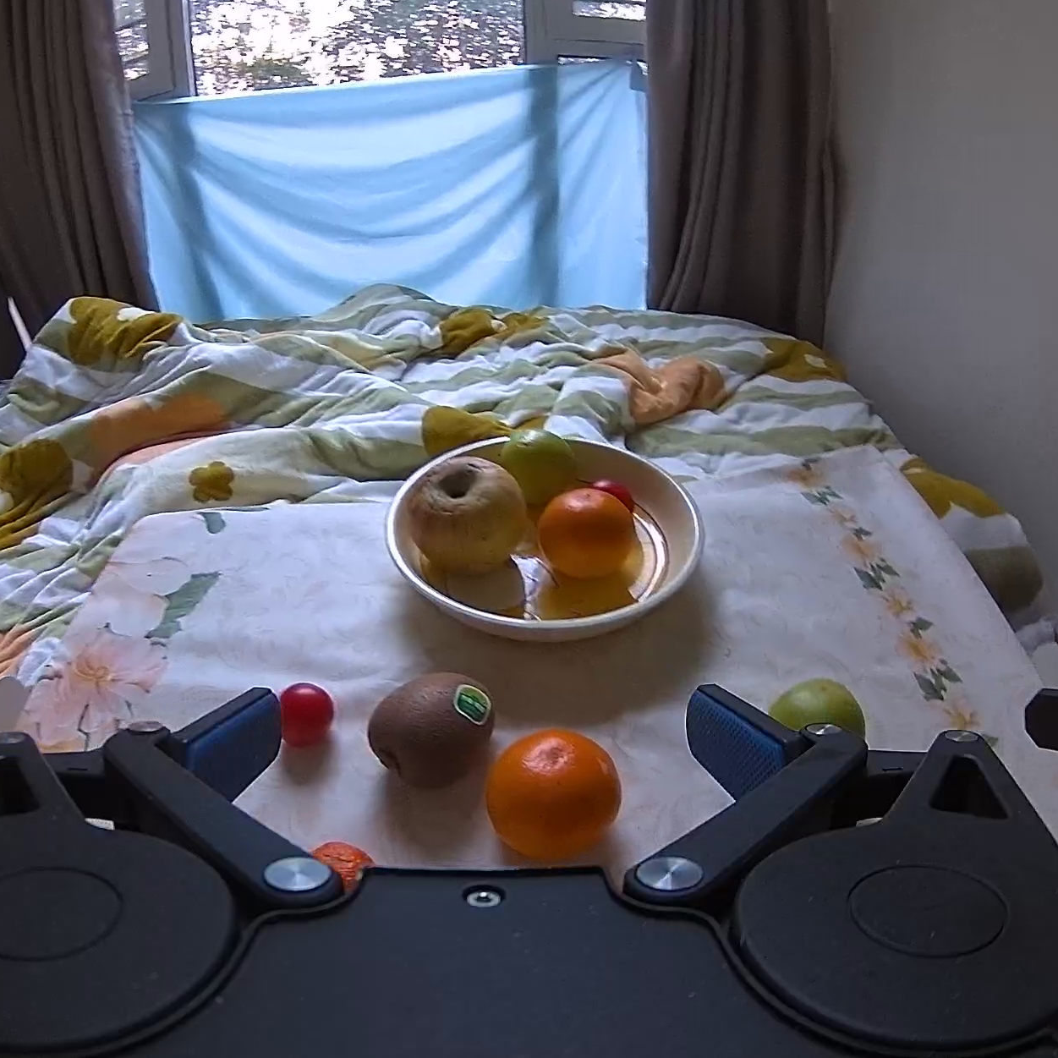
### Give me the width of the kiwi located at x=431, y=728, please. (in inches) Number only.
2.2

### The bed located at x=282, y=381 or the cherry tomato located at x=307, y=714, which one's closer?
cherry tomato

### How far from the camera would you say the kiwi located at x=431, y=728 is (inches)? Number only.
10.4

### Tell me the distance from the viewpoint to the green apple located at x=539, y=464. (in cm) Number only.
41.3

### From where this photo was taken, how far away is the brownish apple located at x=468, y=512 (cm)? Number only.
34.9

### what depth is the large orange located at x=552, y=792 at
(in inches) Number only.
9.3

